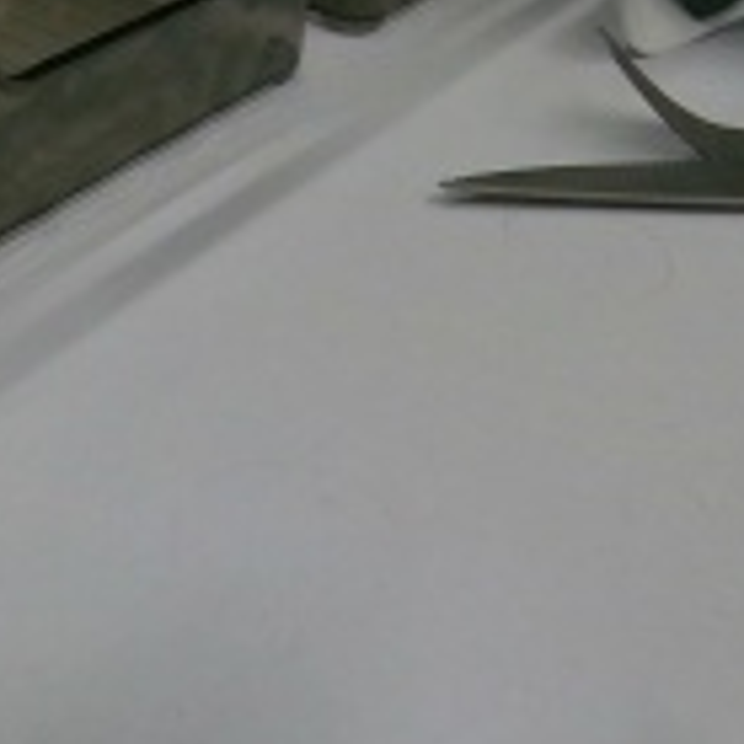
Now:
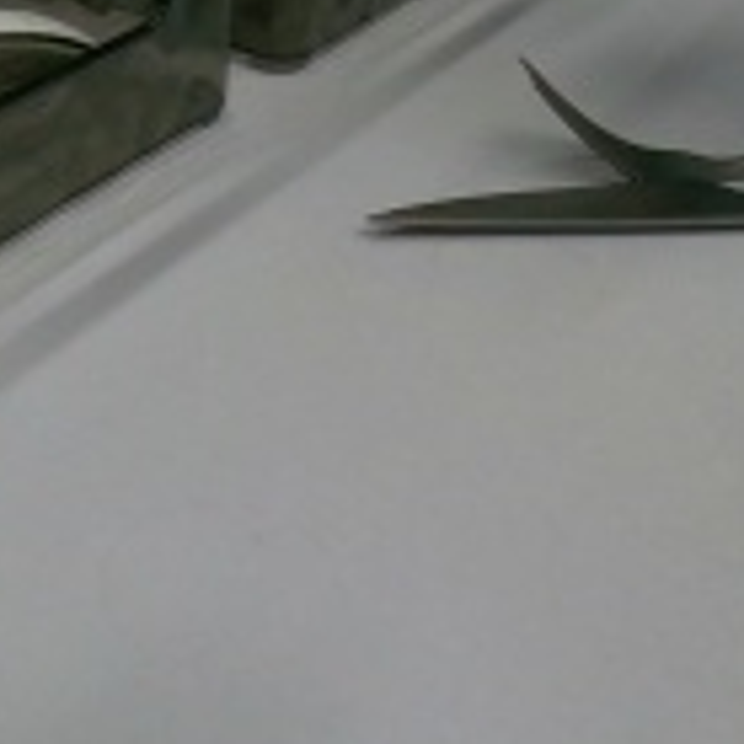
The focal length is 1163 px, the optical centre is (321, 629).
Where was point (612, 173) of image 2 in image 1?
[687, 151]
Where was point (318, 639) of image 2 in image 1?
[381, 603]
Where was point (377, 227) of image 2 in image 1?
[448, 194]
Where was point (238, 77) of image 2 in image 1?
[313, 37]
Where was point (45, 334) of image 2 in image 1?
[114, 287]
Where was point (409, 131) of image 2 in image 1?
[481, 98]
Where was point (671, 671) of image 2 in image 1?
[733, 652]
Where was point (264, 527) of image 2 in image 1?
[330, 489]
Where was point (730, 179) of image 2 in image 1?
out of view
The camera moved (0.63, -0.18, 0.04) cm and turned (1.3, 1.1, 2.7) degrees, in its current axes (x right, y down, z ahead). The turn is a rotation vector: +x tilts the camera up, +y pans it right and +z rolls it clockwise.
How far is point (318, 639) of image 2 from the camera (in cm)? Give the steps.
In image 1: (381, 603)
Lens distortion: small
Without the rotation = (381, 603) rotated by (-1.3, -1.1, -2.7) degrees = (358, 627)
Parallax in x = 358 - 318 = 40 px
Pixels from centre = 358 - 321 = 37 px
Depth = (focal length · move right - pixels from centre · move ahead) / parallax = (1163 · 0.63 - 37 · 0.04) / 40 = (732.69 - 1.48) / 40 = 731.21 / 40 = 18.3 cm
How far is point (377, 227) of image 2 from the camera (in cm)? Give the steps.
In image 1: (448, 194)
Lens distortion: small
Without the rotation = (448, 194) rotated by (-1.3, -1.1, -2.7) degrees = (405, 220)
Parallax in x = 405 - 377 = 28 px
Pixels from centre = 405 - 321 = 84 px
Depth = (focal length · move right - pixels from centre · move ahead) / parallax = (1163 · 0.63 - 84 · 0.04) / 28 = (732.69 - 3.36) / 28 = 729.33 / 28 = 26.0 cm
